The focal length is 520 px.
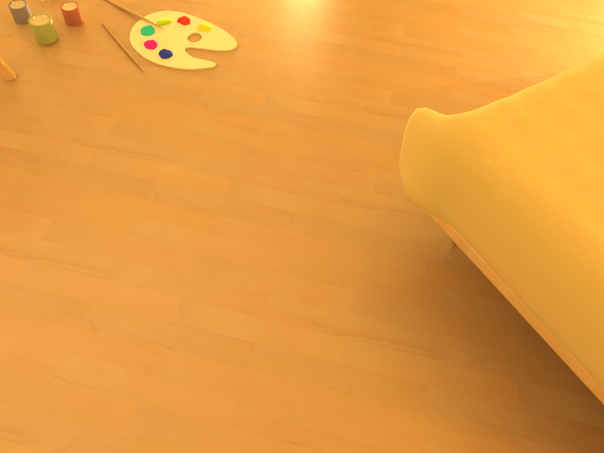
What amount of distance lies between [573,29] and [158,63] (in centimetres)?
158

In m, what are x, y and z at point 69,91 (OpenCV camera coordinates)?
(-0.73, -0.42, 1.64)

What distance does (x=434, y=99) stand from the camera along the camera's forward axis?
1739 millimetres

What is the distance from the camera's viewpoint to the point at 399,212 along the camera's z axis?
145 cm

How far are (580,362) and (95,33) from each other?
1.76 meters

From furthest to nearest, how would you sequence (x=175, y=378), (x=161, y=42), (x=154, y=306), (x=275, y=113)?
(x=161, y=42) > (x=275, y=113) > (x=154, y=306) > (x=175, y=378)

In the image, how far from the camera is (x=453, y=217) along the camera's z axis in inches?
42.5

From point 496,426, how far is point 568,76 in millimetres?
787

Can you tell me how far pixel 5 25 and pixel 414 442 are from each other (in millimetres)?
1848

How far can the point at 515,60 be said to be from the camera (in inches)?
74.7

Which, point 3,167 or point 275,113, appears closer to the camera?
point 3,167

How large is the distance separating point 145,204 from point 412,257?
72 cm

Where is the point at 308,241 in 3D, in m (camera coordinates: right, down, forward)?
(0.02, 0.04, 1.37)

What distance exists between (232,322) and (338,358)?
10.3 inches

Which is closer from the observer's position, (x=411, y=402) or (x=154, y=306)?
(x=411, y=402)

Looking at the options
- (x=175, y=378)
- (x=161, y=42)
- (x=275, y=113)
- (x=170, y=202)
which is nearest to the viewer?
(x=175, y=378)

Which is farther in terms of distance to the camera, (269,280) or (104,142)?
(104,142)

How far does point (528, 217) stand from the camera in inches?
37.2

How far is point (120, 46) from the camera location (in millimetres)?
1786

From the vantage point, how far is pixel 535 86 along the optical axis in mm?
1159

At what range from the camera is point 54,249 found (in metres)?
1.31

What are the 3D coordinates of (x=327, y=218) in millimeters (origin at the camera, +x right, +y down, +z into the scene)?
(68, -22, 1422)

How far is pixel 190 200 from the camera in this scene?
143 centimetres
